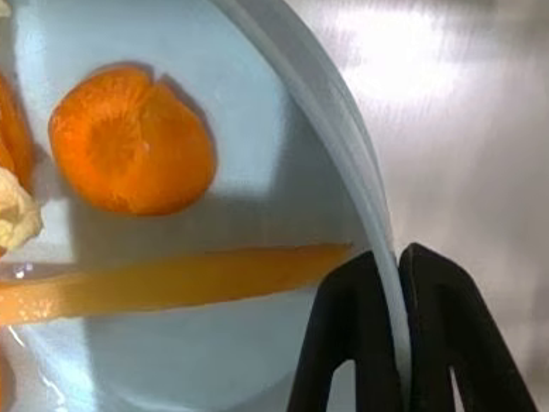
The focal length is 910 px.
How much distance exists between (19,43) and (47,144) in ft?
0.053

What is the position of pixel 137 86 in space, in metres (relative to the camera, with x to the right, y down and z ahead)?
(-0.021, -0.018, 0.145)

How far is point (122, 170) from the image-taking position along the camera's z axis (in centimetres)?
14.6

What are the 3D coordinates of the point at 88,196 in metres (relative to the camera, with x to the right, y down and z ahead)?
(-0.030, -0.001, 0.150)

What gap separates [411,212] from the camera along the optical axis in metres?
0.545

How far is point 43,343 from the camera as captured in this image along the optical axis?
6.57 inches

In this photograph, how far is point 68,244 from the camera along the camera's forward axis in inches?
6.07

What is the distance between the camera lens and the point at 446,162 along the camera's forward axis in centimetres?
54.5

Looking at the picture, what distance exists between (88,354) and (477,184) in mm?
418

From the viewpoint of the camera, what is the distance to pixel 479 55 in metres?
0.535

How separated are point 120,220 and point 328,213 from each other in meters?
0.035

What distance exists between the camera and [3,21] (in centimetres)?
14.7

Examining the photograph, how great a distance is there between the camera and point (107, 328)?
163 mm

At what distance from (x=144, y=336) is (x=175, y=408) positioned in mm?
16

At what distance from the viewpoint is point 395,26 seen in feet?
1.711

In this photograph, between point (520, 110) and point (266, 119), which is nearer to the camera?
point (266, 119)

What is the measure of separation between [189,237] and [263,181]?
0.055 feet

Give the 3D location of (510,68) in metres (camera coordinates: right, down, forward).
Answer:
(0.140, -0.080, 0.541)

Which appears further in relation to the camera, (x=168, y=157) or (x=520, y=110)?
(x=520, y=110)
